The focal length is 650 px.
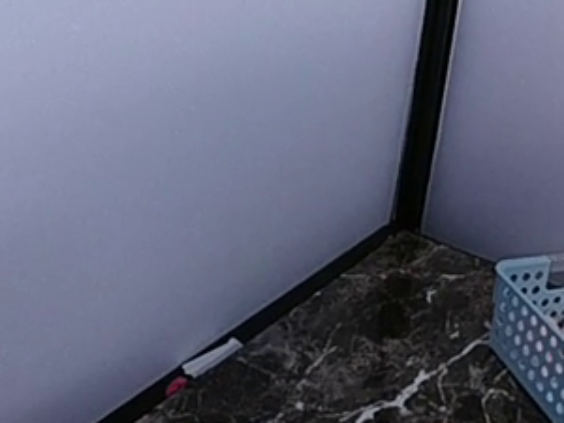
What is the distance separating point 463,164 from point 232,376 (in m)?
0.428

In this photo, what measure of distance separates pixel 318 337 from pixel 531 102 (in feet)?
1.234

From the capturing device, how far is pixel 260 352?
1.816 ft

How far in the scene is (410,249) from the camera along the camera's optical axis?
2.409 feet

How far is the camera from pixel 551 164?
71.3 cm

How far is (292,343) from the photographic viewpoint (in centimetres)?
56.9

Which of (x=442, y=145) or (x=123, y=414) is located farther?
(x=442, y=145)

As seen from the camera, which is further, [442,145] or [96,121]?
[442,145]

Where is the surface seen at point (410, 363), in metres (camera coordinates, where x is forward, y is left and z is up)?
(0.546, -0.112, -0.134)

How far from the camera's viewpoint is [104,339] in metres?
0.473

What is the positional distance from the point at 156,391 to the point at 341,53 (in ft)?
1.172

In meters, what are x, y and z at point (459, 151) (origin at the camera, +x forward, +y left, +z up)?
(0.785, -0.222, 0.077)

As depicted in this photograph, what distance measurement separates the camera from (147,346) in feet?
1.692

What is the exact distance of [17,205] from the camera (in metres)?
0.378

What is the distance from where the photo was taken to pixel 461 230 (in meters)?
0.819

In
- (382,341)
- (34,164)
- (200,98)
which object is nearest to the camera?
(34,164)

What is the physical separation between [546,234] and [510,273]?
0.771ft

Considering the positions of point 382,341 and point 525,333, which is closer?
point 525,333

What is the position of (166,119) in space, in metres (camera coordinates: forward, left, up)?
(0.461, 0.084, 0.066)

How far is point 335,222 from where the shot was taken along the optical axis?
71.3 cm

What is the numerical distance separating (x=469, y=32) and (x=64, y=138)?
51.8 cm

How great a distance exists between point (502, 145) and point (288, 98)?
12.37 inches

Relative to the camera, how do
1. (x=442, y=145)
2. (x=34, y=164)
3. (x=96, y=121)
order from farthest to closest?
(x=442, y=145) > (x=96, y=121) > (x=34, y=164)
